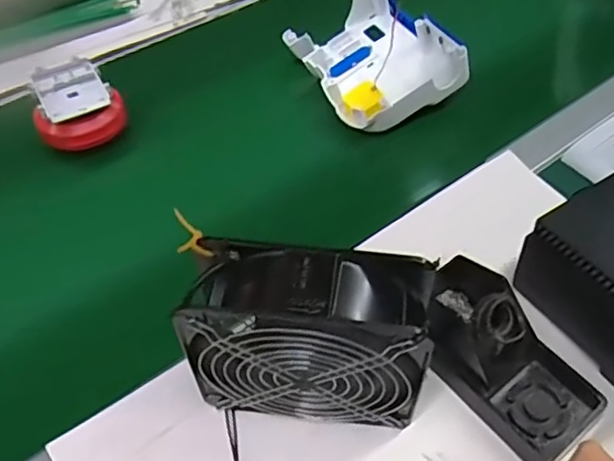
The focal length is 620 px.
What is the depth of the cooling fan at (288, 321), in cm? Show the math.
Endpoints: (172, 317), (433, 344)
Real span: about 17.8 cm
Span in the image = sqrt((433 - 172)^2 + (344 - 317)^2) = 262 px
Depth = focal length * real span / span in the image = 620 * 17.8 / 262 = 42.1 cm
